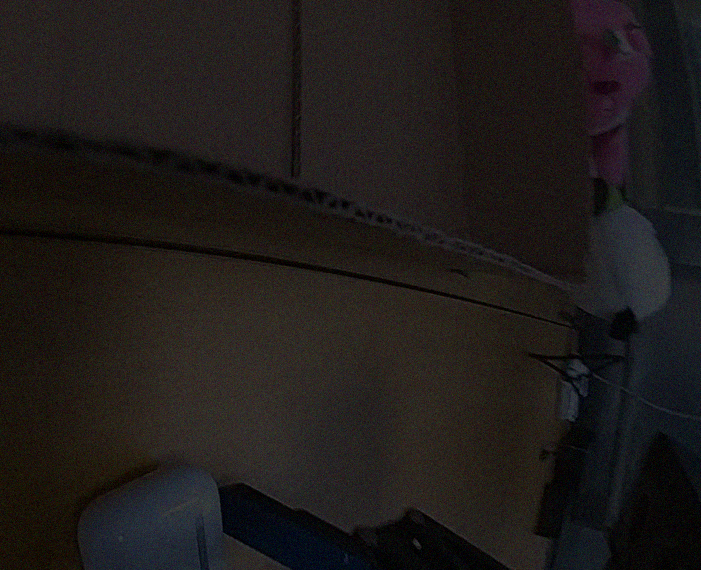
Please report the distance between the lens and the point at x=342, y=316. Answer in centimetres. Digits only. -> 22.8
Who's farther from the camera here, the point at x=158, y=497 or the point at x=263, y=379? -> point at x=263, y=379
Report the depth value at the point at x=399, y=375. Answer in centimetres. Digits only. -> 26.2
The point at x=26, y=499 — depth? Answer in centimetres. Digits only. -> 12.0
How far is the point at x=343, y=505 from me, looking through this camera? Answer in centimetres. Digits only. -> 23.2
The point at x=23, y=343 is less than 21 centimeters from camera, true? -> yes
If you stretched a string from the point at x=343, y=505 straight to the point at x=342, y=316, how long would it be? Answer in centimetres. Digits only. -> 7.9
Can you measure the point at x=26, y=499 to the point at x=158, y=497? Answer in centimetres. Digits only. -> 3.5
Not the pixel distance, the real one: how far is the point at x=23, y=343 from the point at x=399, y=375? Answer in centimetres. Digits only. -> 17.4
